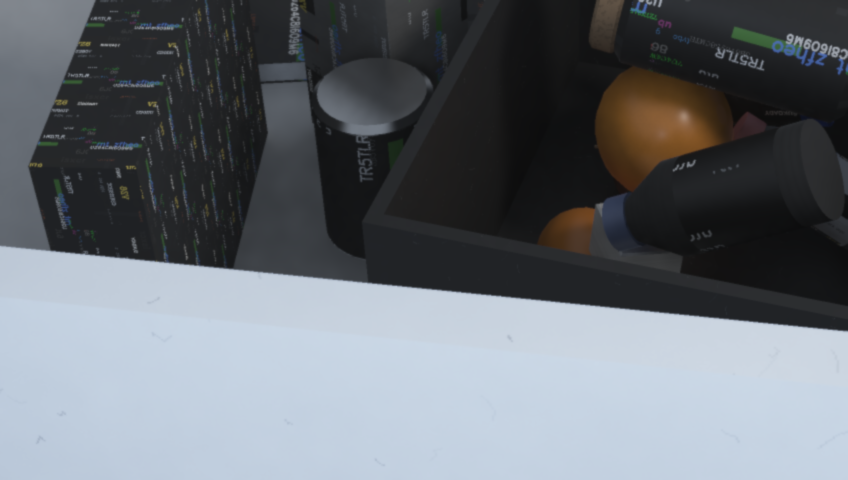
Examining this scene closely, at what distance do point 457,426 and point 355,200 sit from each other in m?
0.58

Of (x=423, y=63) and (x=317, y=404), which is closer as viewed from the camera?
(x=317, y=404)

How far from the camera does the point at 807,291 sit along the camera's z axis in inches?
41.91

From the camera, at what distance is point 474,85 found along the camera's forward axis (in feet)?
3.28

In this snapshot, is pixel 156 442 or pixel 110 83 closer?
pixel 156 442

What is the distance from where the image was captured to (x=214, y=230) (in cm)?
105.4

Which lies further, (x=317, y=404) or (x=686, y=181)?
(x=686, y=181)

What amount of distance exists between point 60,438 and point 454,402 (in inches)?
5.03

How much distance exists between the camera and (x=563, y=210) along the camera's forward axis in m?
1.13

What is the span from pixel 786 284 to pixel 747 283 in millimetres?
23

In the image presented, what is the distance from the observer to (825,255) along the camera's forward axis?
3.565ft

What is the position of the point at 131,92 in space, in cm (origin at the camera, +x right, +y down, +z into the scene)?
(-15.3, -7.7, 92.4)

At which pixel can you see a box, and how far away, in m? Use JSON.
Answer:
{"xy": [154, 134], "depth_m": 0.911}

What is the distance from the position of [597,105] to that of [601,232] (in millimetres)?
231

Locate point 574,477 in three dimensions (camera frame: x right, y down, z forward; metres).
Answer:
(0.043, 0.067, 0.498)

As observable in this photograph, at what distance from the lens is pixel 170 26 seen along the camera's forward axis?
3.169 feet

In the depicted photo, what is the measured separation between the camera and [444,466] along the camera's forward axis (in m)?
0.51

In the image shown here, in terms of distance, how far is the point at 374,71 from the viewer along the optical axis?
3.516ft
